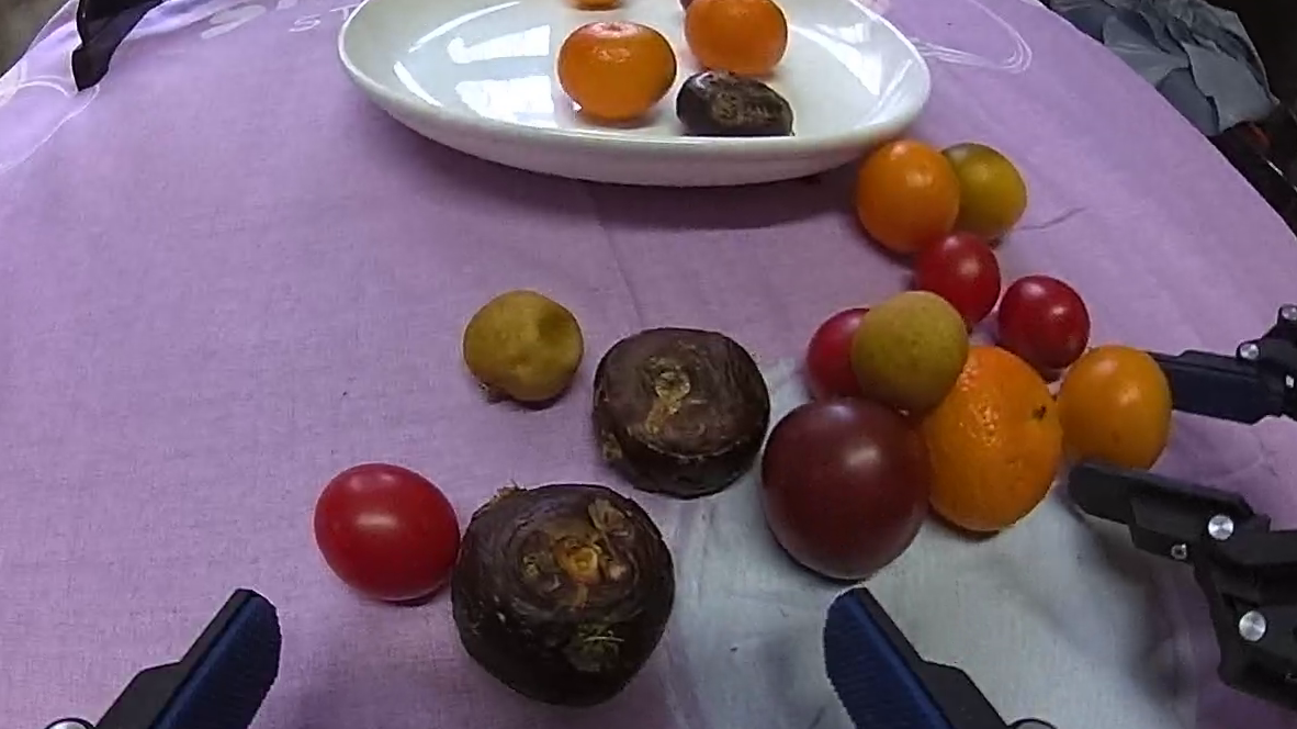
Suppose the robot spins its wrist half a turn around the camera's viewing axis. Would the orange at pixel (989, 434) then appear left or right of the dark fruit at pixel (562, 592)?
Left.

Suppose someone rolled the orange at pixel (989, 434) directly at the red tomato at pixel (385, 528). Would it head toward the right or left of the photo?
Left.

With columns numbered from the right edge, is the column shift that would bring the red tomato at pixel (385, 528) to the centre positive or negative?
Negative.

